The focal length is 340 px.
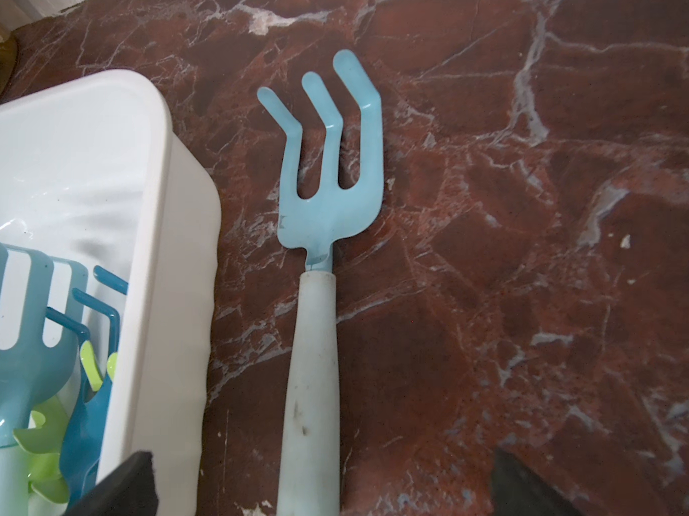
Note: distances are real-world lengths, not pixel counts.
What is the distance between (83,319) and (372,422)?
0.191 meters

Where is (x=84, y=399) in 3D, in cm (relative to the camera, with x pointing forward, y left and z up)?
(17.5, 14.6, -7.4)

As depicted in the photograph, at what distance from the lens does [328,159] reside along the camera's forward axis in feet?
0.634

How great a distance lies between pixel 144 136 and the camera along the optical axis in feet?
0.588

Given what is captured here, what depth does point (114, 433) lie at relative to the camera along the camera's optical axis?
0.322 ft

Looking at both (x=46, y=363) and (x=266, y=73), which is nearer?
(x=46, y=363)

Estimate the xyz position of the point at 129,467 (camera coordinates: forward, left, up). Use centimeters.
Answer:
(8.0, 5.5, -5.0)

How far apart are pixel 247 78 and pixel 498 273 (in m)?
0.202

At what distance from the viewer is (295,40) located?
238mm

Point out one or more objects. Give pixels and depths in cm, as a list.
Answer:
- pale blue hand rake (7, 380): 15.7 cm
- white storage box (170, 263): 13.5 cm

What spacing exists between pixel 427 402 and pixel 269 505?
8.5 centimetres

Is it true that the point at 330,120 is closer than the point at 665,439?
No

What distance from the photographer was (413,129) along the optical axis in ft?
0.631

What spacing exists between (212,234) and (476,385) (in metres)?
0.147

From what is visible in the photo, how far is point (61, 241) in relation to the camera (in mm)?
231

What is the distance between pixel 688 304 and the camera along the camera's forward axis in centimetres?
13.8

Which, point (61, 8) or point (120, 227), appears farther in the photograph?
point (61, 8)

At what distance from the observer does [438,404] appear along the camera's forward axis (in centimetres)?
14.6
